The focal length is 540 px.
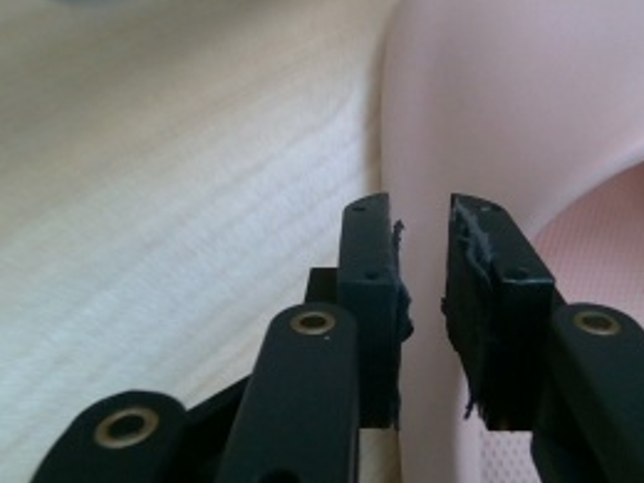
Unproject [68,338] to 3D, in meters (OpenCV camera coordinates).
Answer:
(-0.062, 0.024, 0.138)

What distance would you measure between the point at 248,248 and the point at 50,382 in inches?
2.26

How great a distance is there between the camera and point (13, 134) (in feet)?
0.497

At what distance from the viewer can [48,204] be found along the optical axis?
14.7 cm

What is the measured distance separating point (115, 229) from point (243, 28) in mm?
74

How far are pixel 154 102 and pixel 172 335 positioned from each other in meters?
0.068

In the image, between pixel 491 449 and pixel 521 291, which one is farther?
pixel 491 449

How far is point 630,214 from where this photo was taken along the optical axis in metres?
0.165

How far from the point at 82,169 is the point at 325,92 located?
2.88 inches

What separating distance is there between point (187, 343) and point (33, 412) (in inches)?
1.47

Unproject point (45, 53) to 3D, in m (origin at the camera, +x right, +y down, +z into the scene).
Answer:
(-0.079, -0.054, 0.160)

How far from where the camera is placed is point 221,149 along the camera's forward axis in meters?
0.158

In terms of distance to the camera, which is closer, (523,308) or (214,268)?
(523,308)

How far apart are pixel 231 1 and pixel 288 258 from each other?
8.7cm

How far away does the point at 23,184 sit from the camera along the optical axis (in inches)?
5.82

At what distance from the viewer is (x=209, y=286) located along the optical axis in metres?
0.146

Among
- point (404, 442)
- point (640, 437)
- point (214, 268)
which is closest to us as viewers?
point (640, 437)

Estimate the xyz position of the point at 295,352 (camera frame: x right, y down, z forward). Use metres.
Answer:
(-0.003, 0.014, 0.066)

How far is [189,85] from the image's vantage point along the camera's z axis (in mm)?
163

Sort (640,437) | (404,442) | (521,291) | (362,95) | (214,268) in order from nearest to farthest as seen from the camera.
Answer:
(640,437)
(521,291)
(404,442)
(214,268)
(362,95)

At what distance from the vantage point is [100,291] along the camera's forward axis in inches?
5.61

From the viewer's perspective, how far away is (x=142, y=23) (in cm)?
16.6
